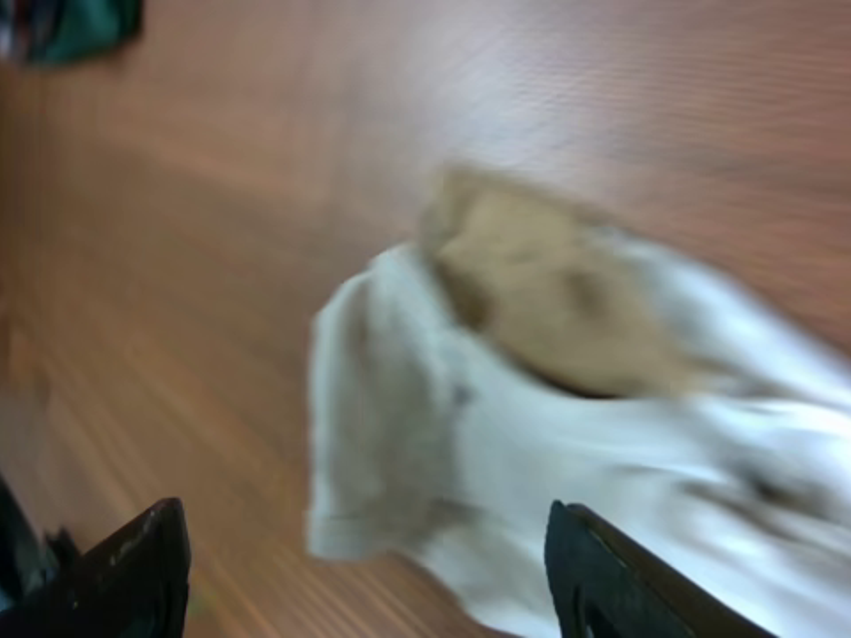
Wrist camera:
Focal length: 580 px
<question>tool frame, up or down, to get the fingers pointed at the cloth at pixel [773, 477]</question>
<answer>down</answer>
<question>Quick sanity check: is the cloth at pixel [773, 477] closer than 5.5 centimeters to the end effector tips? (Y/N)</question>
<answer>N</answer>
